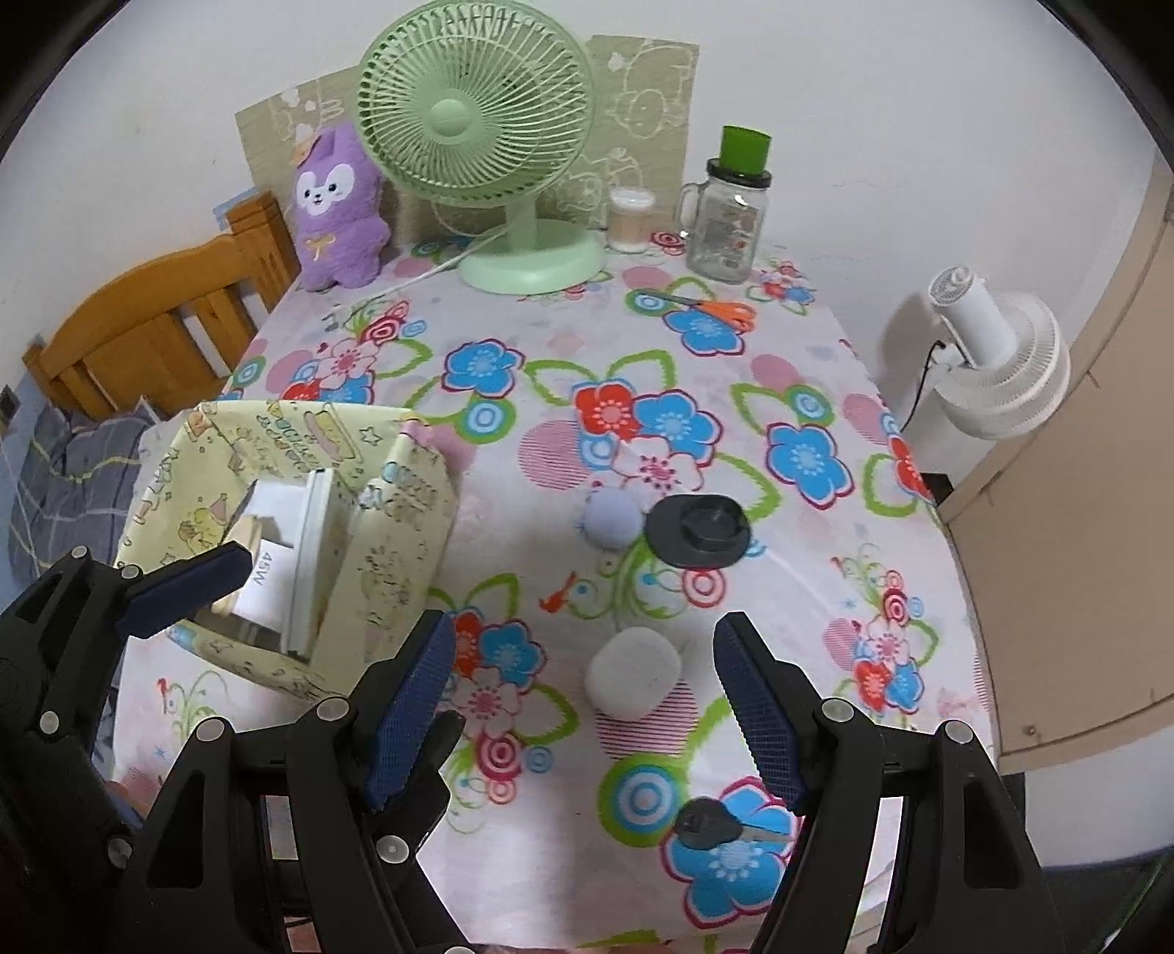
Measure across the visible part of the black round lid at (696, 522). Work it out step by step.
Actual size ≈ 4.9 cm
Edge pixels: (696, 494), (696, 570)
Size in pixels = 570 - 494 = 76 px
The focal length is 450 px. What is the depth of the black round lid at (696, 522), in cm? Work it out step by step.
Depth = focal length · actual size / size in pixels = 450 · 4.9 / 76 = 29.0 cm
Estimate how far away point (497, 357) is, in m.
0.383
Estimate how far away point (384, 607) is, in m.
0.202
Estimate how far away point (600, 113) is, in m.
0.393
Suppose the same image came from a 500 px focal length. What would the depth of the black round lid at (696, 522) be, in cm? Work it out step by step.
Depth = focal length · actual size / size in pixels = 500 · 4.9 / 76 = 32.2 cm
